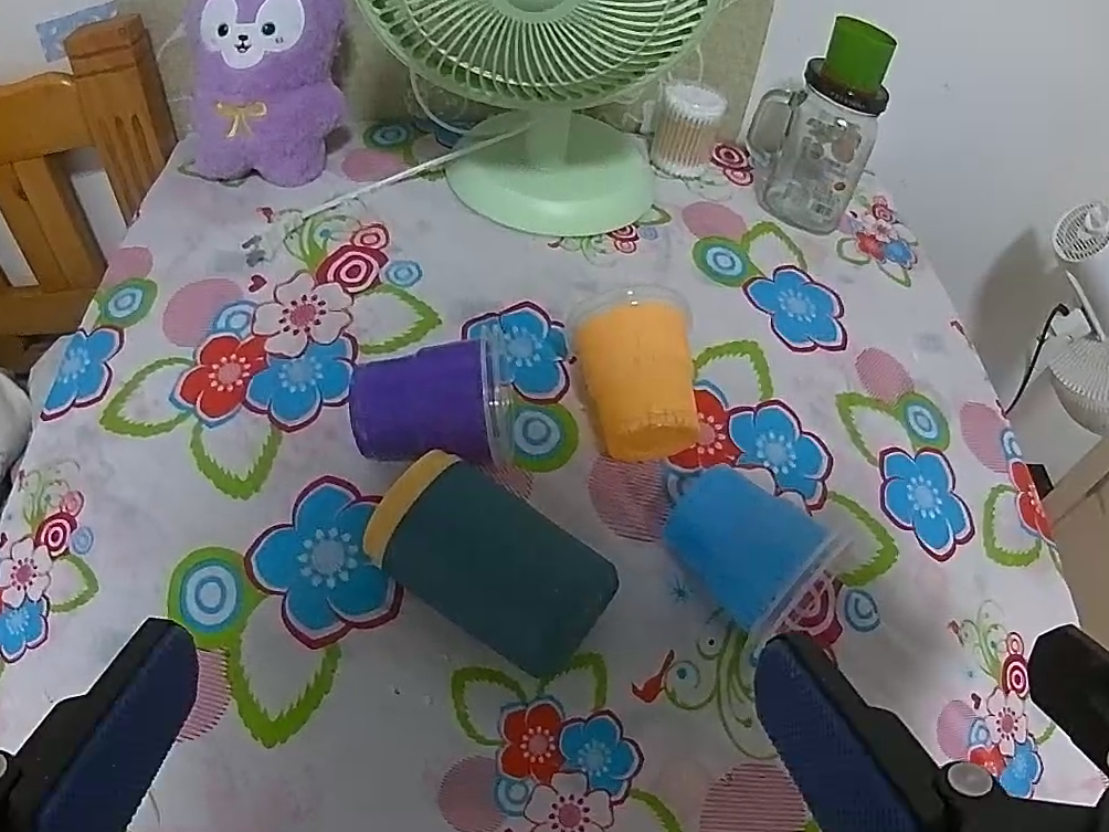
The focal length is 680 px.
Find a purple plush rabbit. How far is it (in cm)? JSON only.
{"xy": [267, 48], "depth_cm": 45.2}
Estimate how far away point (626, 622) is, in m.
0.332
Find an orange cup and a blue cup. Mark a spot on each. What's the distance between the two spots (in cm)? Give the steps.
Orange cup: pixel (637, 368), depth ≈ 35.7 cm
Blue cup: pixel (753, 550), depth ≈ 29.2 cm
Difference in the image plane ≈ 9.8 cm
Depth difference = 35.7 − 29.2 = 6.5 cm
Straight-line distance = √(difference in the image plane² + depth difference²) = √(9.8² + 6.5²) = 11.8 cm
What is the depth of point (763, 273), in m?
0.490
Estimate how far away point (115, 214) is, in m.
0.664
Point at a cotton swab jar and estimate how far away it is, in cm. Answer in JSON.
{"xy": [689, 125], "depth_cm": 51.7}
